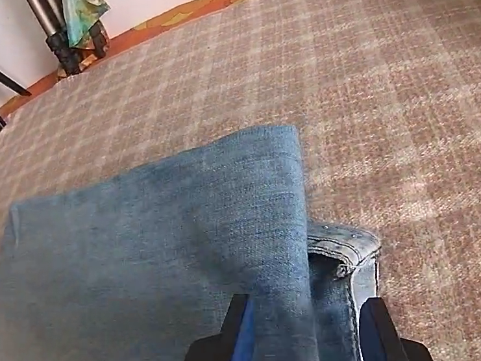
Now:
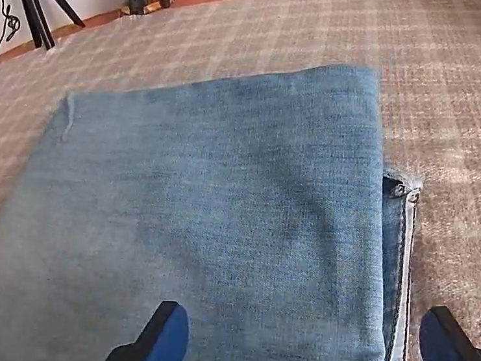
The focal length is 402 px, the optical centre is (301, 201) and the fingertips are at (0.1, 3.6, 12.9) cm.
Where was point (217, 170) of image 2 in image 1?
[149, 270]
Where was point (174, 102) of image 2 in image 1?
[101, 199]
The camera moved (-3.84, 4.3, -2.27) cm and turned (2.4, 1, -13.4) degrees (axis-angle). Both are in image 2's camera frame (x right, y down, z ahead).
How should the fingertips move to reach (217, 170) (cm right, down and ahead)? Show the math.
Match in image 1: (149, 270)
Lens distortion: too large to triangulate
Depth ≈ 19.9 cm
Right of the camera = (x − centre x) × depth / focal length = (217 − 301) × 19.9 / 402 = -4.2 cm
Down from the camera = (y − centre y) × depth / focal length = (170 − 201) × 19.9 / 402 = -1.5 cm
From the fingertips = (right, down, depth) − fingertips = (-4.2, -1.5, 19.9) − (0.1, 3.6, 12.9) = (-4.3, -5.1, 7.0) cm
Would closing now pinch that exact spot? no
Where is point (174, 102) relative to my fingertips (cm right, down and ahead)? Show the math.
Match in image 1: (101, 199)
Lens distortion: too large to triangulate
Depth ≈ 23.1 cm
Right of the camera ≈ -7.7 cm
Down from the camera ≈ -6.0 cm
From the fingertips = (right, down, depth) − fingertips = (-7.7, -6.0, 23.1) − (0.1, 3.6, 12.9) = (-7.8, -9.6, 10.2) cm
Would closing now pinch that exact spot? no
